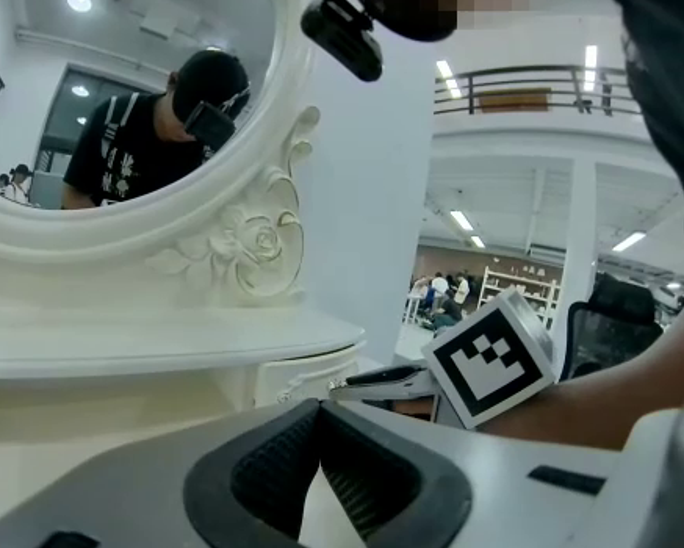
the surface at 287,282 to the surface at 227,274 dist (cm): 10
the surface at 287,282 depth estimate (cm): 35
true distance the surface at 484,411 to the surface at 431,439 (cm): 9
farther item, the surface at 227,274 vs the surface at 105,411: surface at 227,274
